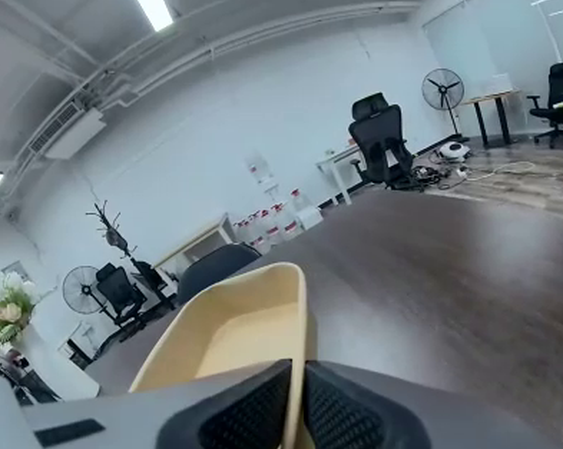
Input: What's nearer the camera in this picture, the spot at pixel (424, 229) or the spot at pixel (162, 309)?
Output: Looks like the spot at pixel (424, 229).
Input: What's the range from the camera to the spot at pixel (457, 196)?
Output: I'd estimate 1.67 m.
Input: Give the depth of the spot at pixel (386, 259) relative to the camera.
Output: 0.29 m from the camera.
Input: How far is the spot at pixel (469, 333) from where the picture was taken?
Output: I'd estimate 0.13 m.
